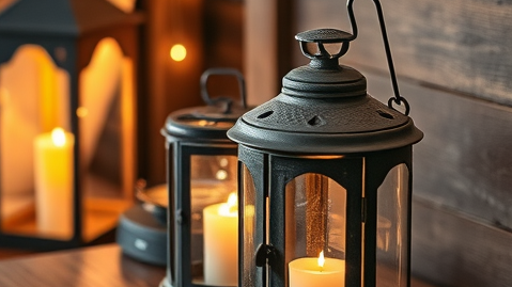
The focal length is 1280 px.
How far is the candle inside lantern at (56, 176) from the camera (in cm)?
209.6
